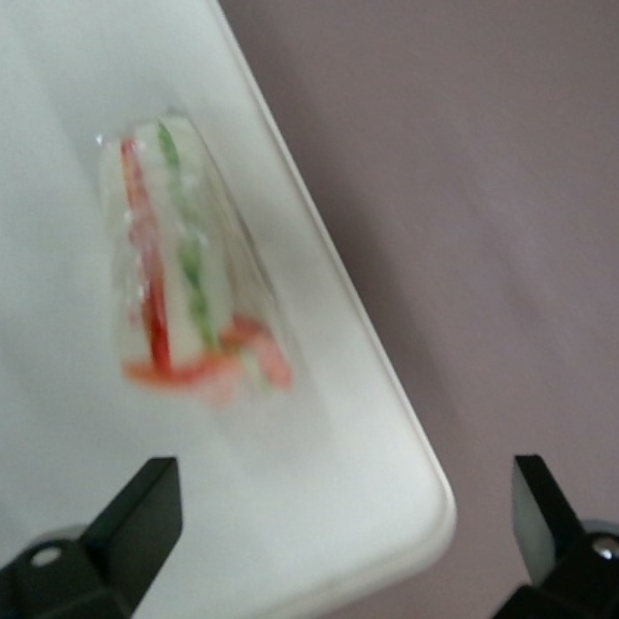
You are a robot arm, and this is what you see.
What planar move lines the claw up with the tray at (30, 90), no forward motion? Roughly is fine. Reply in plain English.
The sideways and vertical offset from the gripper's axis to the tray at (30, 90) is 17 centimeters left and 13 centimeters up.
how far in front of the tool tip is the tray at (30, 90), along the approach
Roughly is fine. Reply in plain English.
The approach depth from the fingertips to the tray at (30, 90) is about 15 centimeters.
my fingertips and the sandwich at (183, 268), less than 17 centimeters apart? Reply YES or NO.
YES.
